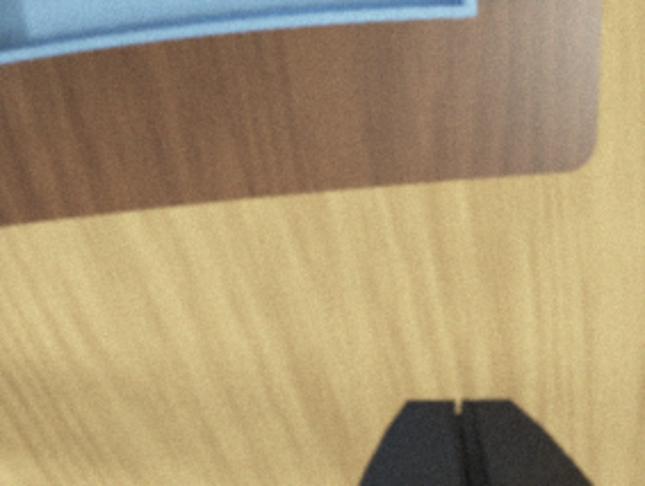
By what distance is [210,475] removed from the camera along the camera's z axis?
14.50 inches

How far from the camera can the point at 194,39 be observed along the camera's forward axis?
0.837 ft

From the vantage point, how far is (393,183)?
11.07 inches

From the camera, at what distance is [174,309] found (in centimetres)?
31.5

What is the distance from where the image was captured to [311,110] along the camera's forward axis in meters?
0.267

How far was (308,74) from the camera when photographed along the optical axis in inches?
10.25

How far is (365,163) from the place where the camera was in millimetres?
277
